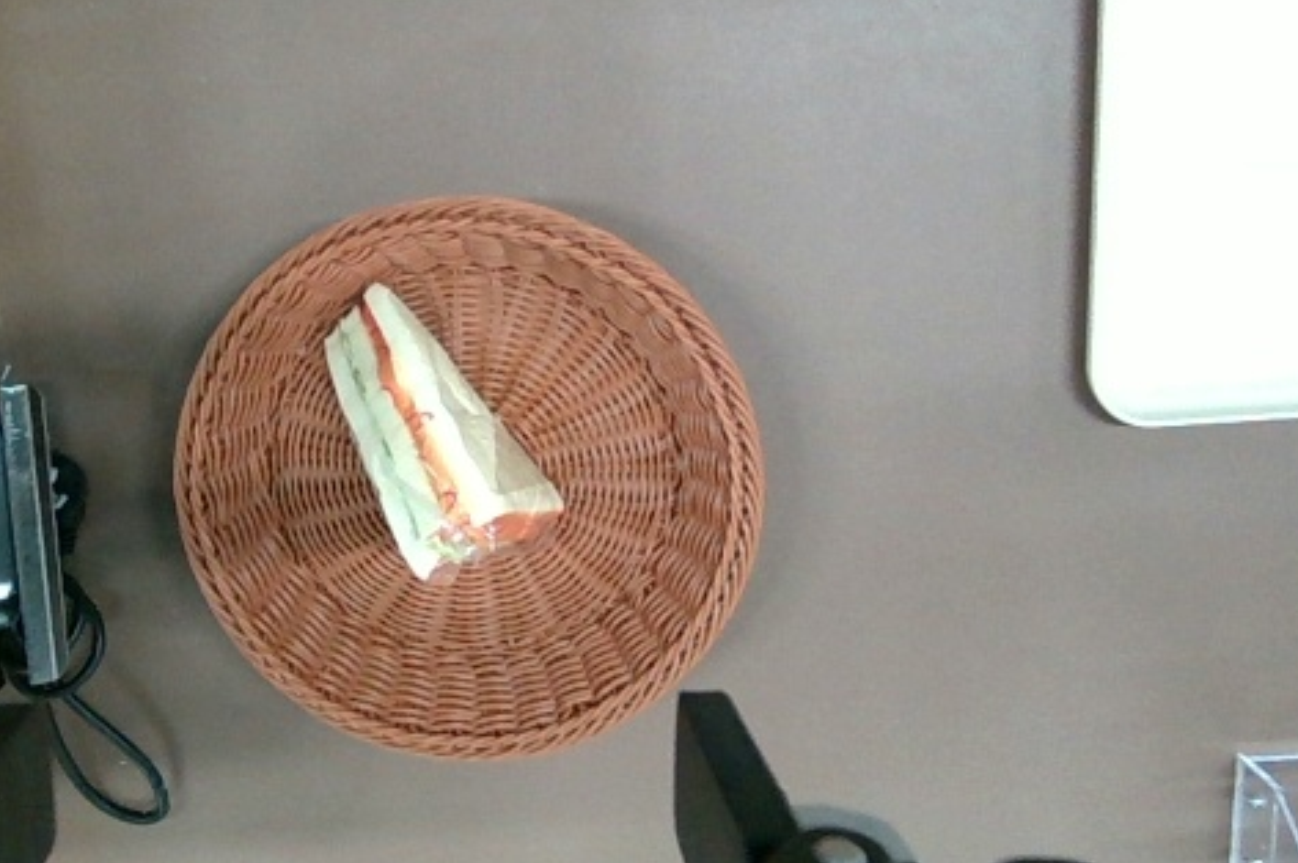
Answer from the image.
### In this gripper camera view, is the round reddish-brown basket at (642, 589) too wide to fit between fingers that open to 69 cm?
nope

### quick one: does the sandwich move right or left to get to the cream tray at (1230, 149)?
right

### How far should the round reddish-brown basket at (642, 589) move left/right, up/down and forward/back, in the camera's frame, to reach where the sandwich at (430, 438) is? [centimetres]
left 10.6 / up 8.9 / back 9.6

### With respect to the picture, does the cream tray at (1230, 149) head down or up to reach the sandwich?
down

